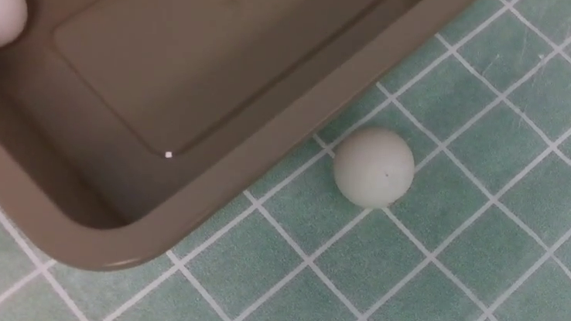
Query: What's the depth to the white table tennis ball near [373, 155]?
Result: 32.6 centimetres
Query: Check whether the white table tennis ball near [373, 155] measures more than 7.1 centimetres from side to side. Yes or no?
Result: No
